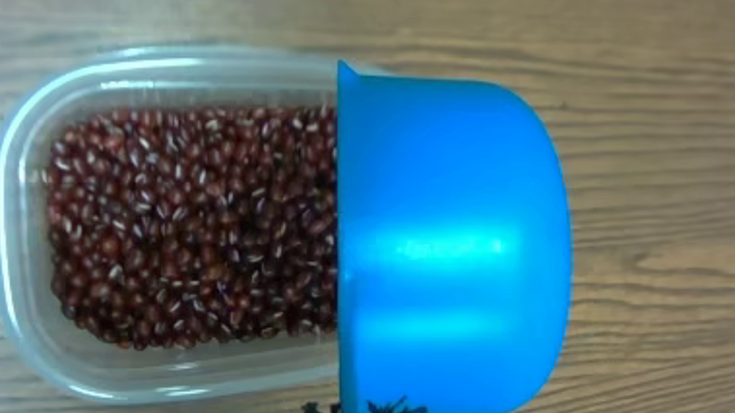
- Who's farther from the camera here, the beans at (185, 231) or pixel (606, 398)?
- Pixel (606, 398) is deeper.
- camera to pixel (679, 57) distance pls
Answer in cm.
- That's 39.0 centimeters.
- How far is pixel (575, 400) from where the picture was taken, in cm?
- The camera is 36.1 centimeters from pixel (575, 400).
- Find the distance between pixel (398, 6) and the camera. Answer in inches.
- The depth is 12.6 inches.
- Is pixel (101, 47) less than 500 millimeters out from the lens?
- yes
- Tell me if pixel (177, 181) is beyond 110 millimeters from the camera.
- yes
